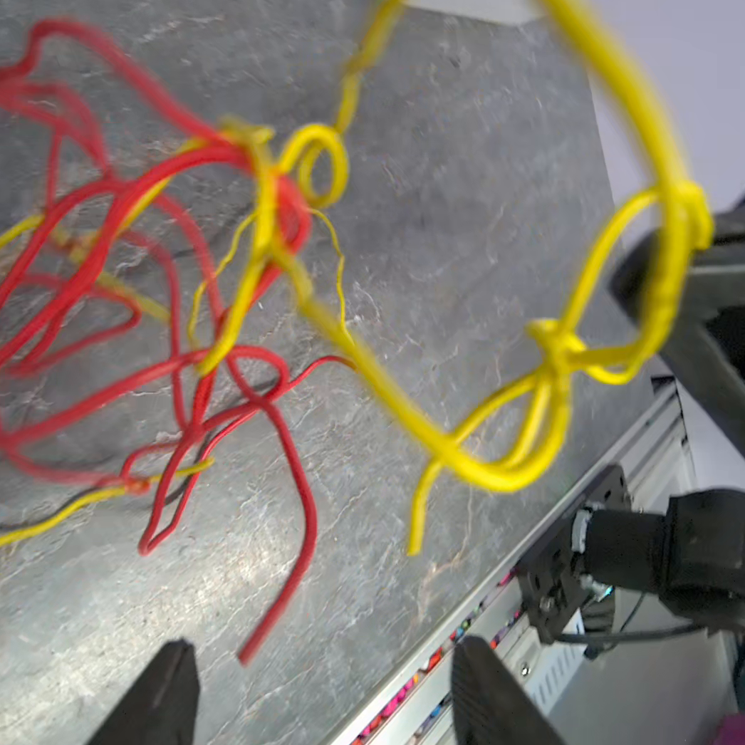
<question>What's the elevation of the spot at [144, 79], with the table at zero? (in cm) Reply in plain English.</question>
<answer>It's 0.0 centimetres up.</answer>
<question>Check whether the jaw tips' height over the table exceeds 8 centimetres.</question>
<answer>yep</answer>
